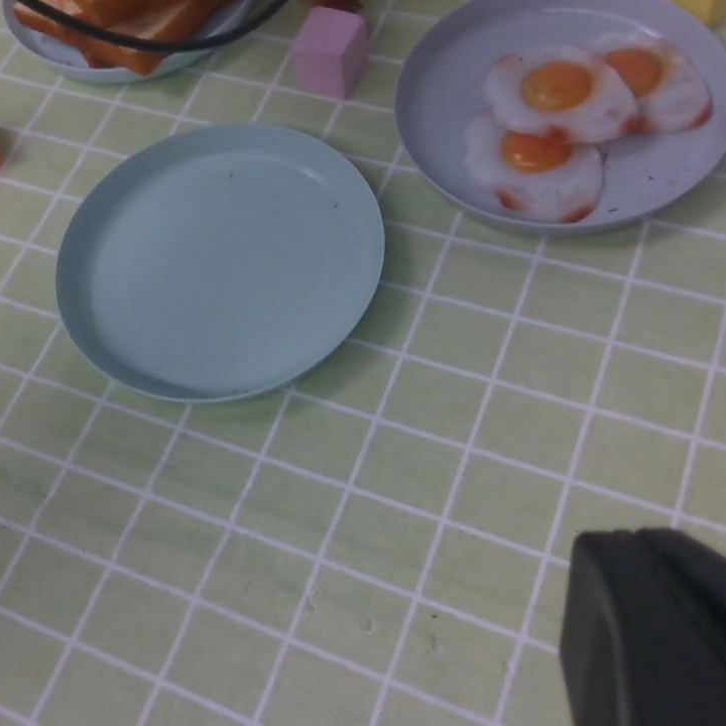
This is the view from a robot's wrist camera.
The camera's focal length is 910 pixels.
Prompt: Can the hand, opened 9.3 cm, get around the plate at 219,265?
Response: No.

